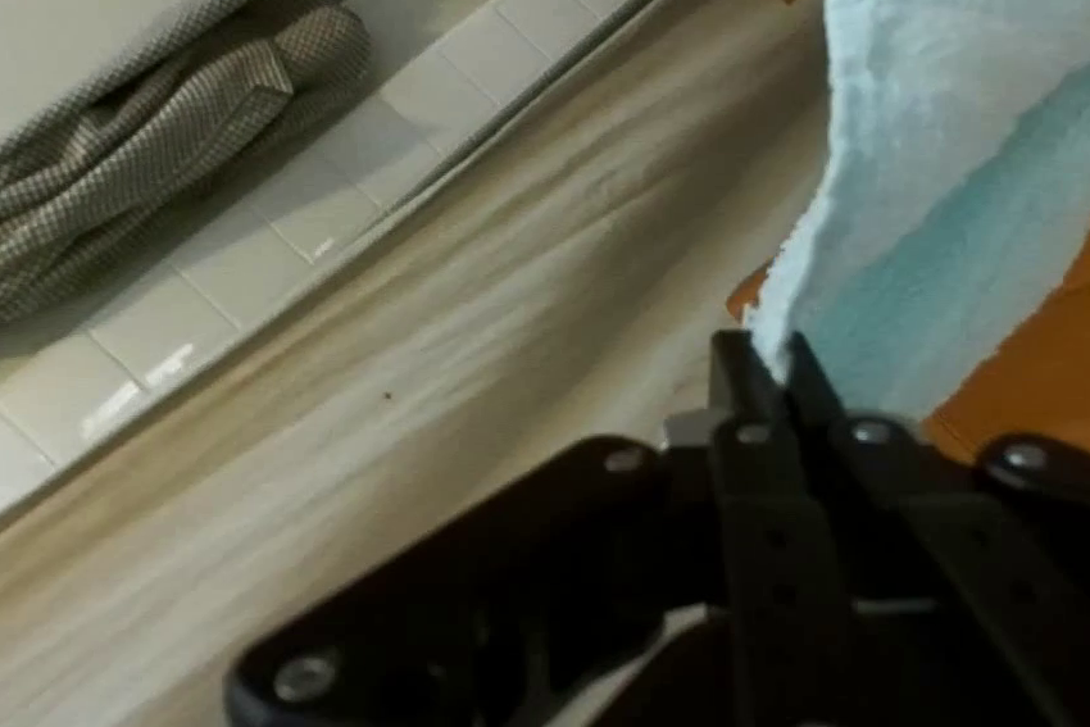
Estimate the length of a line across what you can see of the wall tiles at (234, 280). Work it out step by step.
Physical size ≈ 14.1 cm
Opposite edges: (197, 232), (265, 320)
Size in pixels = √((265 − 197)² + (320 − 232)²) = 111 px
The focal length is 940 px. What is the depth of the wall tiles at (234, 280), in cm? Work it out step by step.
Depth = focal length × physical size / size in pixels = 940 × 14.1 / 111 = 119.4 cm
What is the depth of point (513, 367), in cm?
109.3
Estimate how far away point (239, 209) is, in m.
1.160
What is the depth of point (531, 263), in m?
1.142
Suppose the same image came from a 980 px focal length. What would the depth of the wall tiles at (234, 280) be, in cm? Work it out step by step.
Depth = focal length × physical size / size in pixels = 980 × 14.1 / 111 = 124.5 cm
